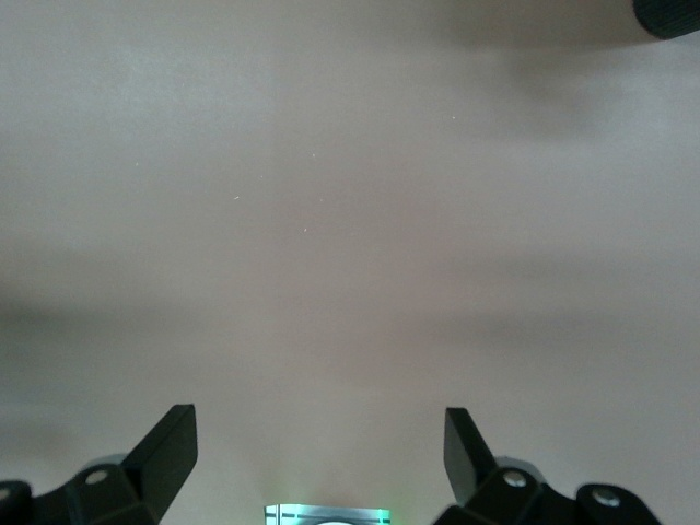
The spot at (569, 244) lies at roughly 544 mm from the camera.
The spot at (406, 182) and the spot at (569, 244) sit about 227 mm from each other.
The spot at (152, 226) appears at a camera distance of 552 mm.
The estimated depth of the spot at (588, 500) from the camera is 96 mm.
